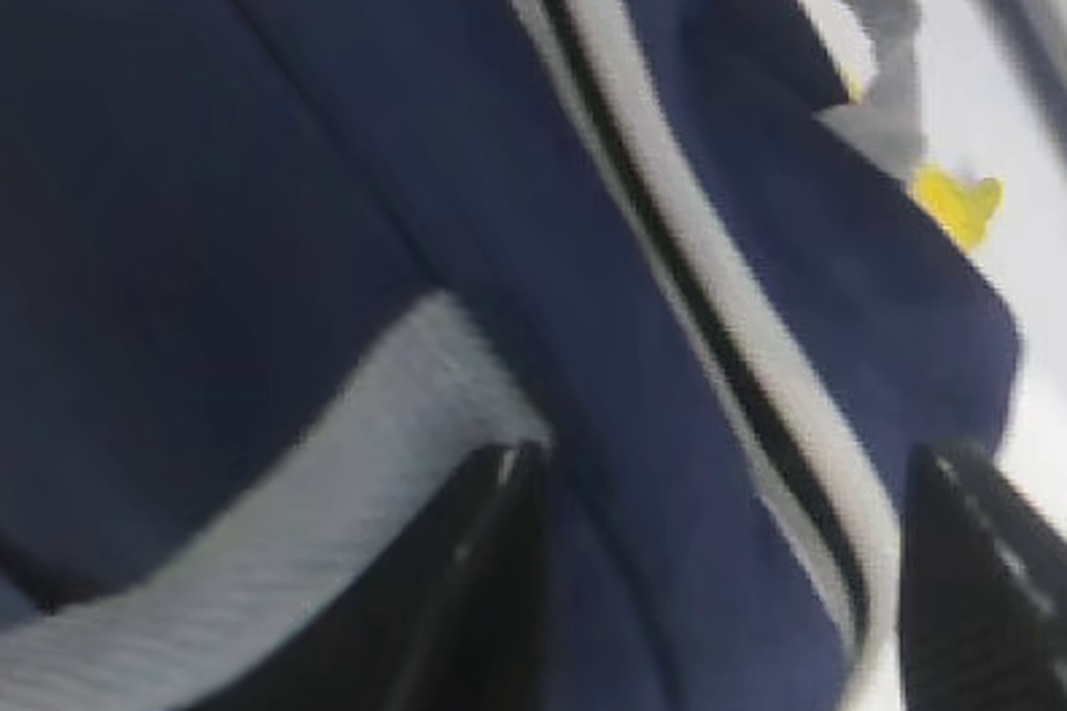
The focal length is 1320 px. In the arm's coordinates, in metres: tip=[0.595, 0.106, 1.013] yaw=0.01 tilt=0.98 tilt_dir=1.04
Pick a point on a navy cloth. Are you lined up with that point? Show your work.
Navy cloth: pixel (198, 92)
Where the gripper would land if lowered vertically: (130, 690)
Error right in the picture ≈ -0.044 m, after correcting for the viewing angle (in raw pixels, the point is right of the landing spot)
Error up in the picture ≈ 0.050 m
Picture right, in the arm's axes = (cos(yaw), sin(yaw)) = (cos(0.01), sin(0.01)) = (1.000, 0.010)
Picture up, in the arm's axes = (-sin(yaw), cos(yaw)) = (-0.010, 1.000)
Move = error right × picture right + error up × picture up = -0.044 × (1.000, 0.010) + 0.050 × (-0.010, 1.000) = (-0.044, 0.050) m
Goal = tip + move = (0.595, 0.106) + (-0.044, 0.050) = (0.551, 0.156) m
Length of the move = √((-0.044)² + 0.050²) = 0.067 m
Lined up (within 0.02 m)? 0.067 ≥ 0.02, so no
